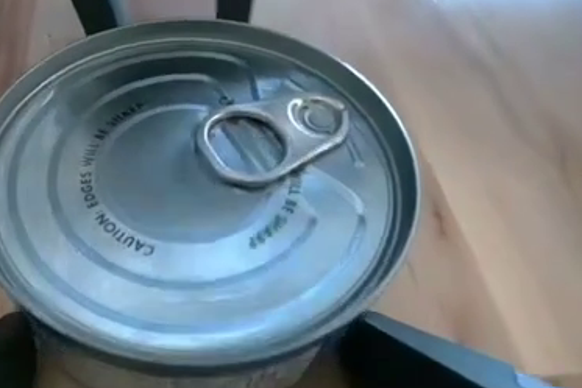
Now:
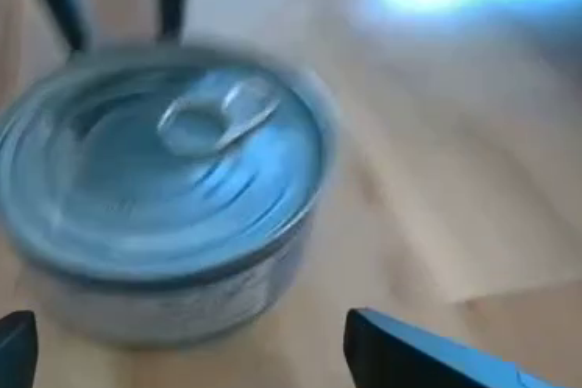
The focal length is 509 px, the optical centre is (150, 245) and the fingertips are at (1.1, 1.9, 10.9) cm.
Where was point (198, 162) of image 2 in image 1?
[247, 192]
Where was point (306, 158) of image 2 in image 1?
[382, 206]
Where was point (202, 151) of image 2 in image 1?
[252, 178]
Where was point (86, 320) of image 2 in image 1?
[89, 379]
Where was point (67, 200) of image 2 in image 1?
[76, 224]
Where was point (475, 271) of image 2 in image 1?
[561, 343]
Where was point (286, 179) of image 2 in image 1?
[356, 231]
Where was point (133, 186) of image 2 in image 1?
[160, 215]
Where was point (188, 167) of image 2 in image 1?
[232, 196]
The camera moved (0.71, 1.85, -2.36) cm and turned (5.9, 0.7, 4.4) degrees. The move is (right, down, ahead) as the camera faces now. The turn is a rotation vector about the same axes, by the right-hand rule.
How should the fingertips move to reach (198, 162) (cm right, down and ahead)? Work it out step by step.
In image 1: (247, 192)
Lens distortion: small
Without the rotation = (247, 192) rotated by (-5.9, -0.7, -4.4) degrees = (238, 238)
Parallax in y = 238 - 162 = 76 px
Pixels from centre = 238 - 245 = -7 px
Depth = (focal length · move down - pixels from centre · move ahead) / parallax = (509 · 1.85 - (-7) · (-2.36)) / 76 = (941.65 - 16.52) / 76 = 925.13 / 76 = 12.2 cm
Right of the camera = (x - centre x) · depth / focal length = (198 - 150) · 12.2 / 509 = 1.2 cm
Down from the camera = (y - centre y) · depth / focal length = (162 - 245) · 12.2 / 509 = -2.0 cm
Offset = (right, down, depth) - fingertips = (1.2, -2.0, 12.2) - (1.1, 1.9, 10.9) = (0.1, -3.9, 1.3) cm
Between the fingers? no
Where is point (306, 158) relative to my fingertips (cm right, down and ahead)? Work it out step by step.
In image 1: (382, 206)
Lens distortion: small
Without the rotation = (382, 206) rotated by (-5.9, -0.7, -4.4) degrees = (372, 241)
Parallax in y = 241 - 158 = 83 px
Pixels from centre = 241 - 245 = -4 px
Depth = (focal length · move down - pixels from centre · move ahead) / parallax = (509 · 1.85 - (-4) · (-2.36)) / 83 = (941.65 - 9.44) / 83 = 932.21 / 83 = 11.2 cm
Right of the camera = (x - centre x) · depth / focal length = (306 - 150) · 11.2 / 509 = 3.4 cm
Down from the camera = (y - centre y) · depth / focal length = (158 - 245) · 11.2 / 509 = -1.9 cm
Offset = (right, down, depth) - fingertips = (3.4, -1.9, 11.2) - (1.1, 1.9, 10.9) = (2.3, -3.8, 0.3) cm
Between the fingers? no
